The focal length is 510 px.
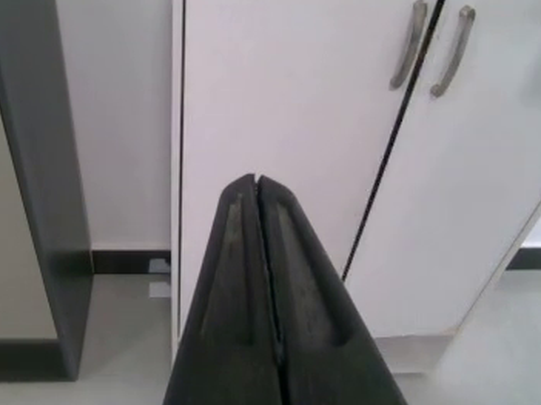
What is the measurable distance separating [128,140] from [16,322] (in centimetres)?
33.8

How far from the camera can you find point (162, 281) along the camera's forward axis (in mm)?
1014

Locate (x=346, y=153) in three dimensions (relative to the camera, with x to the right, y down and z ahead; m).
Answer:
(0.086, -0.057, 0.602)

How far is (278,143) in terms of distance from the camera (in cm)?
57.7

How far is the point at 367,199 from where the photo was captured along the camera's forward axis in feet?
2.15

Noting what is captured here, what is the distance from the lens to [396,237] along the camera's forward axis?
27.95 inches

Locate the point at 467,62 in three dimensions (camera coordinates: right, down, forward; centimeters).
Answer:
(20.3, -14.6, 55.1)

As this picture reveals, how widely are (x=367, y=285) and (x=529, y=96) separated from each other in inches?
13.03

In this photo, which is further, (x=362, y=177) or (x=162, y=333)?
(x=162, y=333)

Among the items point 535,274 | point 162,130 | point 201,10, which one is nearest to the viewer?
point 201,10

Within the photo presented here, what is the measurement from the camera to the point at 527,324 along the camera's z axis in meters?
1.10

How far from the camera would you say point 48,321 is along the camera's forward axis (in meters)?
0.71

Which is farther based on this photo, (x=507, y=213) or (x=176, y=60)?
(x=507, y=213)

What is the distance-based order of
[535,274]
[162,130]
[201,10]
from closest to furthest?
[201,10] < [162,130] < [535,274]

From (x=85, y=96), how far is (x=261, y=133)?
355mm

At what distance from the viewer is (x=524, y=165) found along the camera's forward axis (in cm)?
66.0

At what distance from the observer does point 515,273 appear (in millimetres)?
1187

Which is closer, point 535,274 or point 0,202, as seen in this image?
point 0,202

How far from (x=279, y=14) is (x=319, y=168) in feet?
0.64

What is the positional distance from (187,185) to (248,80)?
14.8 cm

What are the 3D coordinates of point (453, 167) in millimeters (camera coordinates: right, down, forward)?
(221, -43, 643)

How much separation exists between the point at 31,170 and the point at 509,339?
959mm

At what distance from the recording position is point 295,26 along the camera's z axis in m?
0.49
